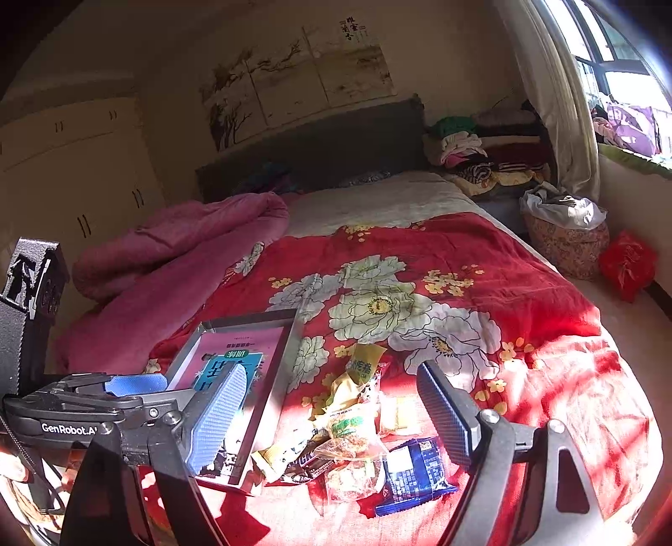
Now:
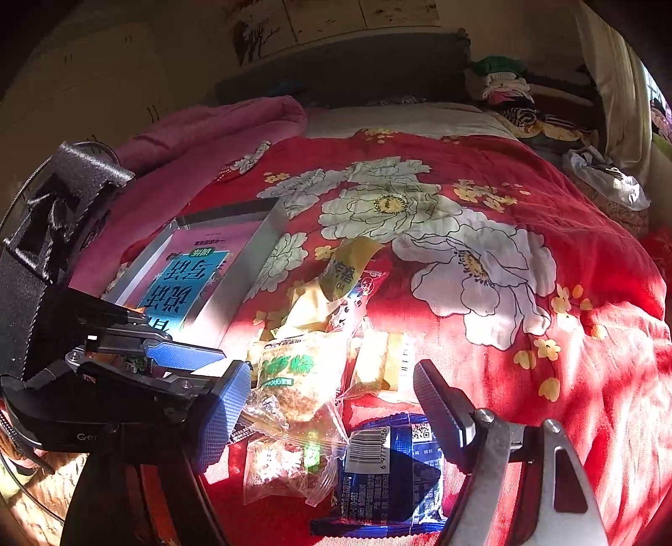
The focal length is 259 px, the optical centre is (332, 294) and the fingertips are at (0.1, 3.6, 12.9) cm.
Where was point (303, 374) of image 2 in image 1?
[359, 425]
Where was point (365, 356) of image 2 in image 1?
[384, 413]
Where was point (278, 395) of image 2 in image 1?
[346, 439]
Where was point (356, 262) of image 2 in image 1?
[371, 361]
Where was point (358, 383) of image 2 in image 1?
[384, 428]
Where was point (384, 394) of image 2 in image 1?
[399, 431]
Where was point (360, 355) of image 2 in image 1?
[382, 413]
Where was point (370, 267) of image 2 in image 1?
[379, 361]
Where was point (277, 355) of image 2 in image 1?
[339, 419]
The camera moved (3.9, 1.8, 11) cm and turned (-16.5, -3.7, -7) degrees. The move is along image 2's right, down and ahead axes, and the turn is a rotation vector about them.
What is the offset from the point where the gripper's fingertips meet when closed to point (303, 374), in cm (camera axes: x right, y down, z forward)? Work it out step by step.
Match in image 1: (359, 425)
Lens distortion: small
Corrected for the turn = (359, 425) rotated by (16.5, 3.7, 7) degrees = (362, 345)
Parallax in x = 362 − 303 = 59 px
Pixels from centre = 362 − 332 = 30 px
Depth = (focal length × move right − pixels from centre × move ahead) / parallax = (259 × 3.9 − 30 × 11) / 59 = (1010.1 − 330) / 59 = 680.1 / 59 = 11.5 cm
Right of the camera ≈ -1.4 cm
Down from the camera ≈ 3.7 cm
From the fingertips = (right, down, depth) − fingertips = (-1.4, 3.7, 11.5) − (0.1, 3.6, 12.9) = (-1.5, 0.1, -1.4) cm
Is that point where the fingertips would close? yes
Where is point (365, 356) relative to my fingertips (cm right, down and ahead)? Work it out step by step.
Match in image 1: (384, 413)
Lens distortion: too large to triangulate
Depth by eye ≈ 14.5 cm
Right of the camera = (x − centre x) × depth / focal length = (365 − 332) × 14.5 / 259 = 1.8 cm
Down from the camera = (y − centre y) × depth / focal length = (356 − 294) × 14.5 / 259 = 3.5 cm
From the fingertips = (right, down, depth) − fingertips = (1.8, 3.5, 14.5) − (0.1, 3.6, 12.9) = (1.7, -0.1, 1.6) cm
Is that point where the fingertips would close? no
